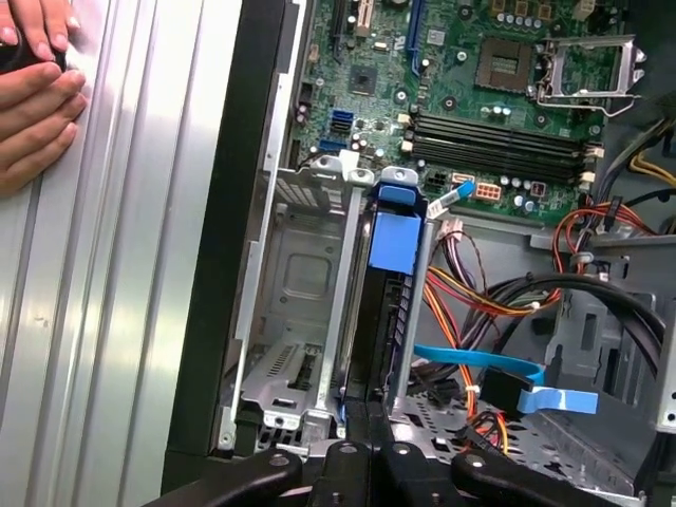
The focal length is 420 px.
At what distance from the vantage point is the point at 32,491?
36.1 cm

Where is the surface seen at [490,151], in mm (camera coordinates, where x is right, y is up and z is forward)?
(121, 85, 330)

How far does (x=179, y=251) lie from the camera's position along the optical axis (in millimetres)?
359

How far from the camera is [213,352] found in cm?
18.1

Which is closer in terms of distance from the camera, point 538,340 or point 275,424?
point 275,424

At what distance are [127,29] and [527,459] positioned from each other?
0.443 m

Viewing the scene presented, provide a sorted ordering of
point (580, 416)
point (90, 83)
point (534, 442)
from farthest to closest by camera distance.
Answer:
point (90, 83), point (580, 416), point (534, 442)

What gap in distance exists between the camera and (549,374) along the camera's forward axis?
338mm

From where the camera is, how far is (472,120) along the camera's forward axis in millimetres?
332

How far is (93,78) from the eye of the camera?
1.173 feet

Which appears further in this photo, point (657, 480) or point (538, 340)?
point (538, 340)

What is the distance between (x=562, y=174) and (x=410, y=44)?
159 millimetres

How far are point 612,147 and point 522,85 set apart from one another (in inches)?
3.68

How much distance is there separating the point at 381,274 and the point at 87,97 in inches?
12.65

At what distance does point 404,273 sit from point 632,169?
233mm

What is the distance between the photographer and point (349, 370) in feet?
0.659

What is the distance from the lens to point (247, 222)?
0.182 meters

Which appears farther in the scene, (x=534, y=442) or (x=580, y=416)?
(x=580, y=416)

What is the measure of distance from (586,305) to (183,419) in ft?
0.887

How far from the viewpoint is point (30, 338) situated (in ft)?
1.179

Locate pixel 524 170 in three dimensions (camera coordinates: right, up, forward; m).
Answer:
(0.148, 0.070, 0.330)

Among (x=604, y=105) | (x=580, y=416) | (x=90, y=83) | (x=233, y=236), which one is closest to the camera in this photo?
(x=233, y=236)

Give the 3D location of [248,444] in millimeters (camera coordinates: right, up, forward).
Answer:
(-40, -83, 187)
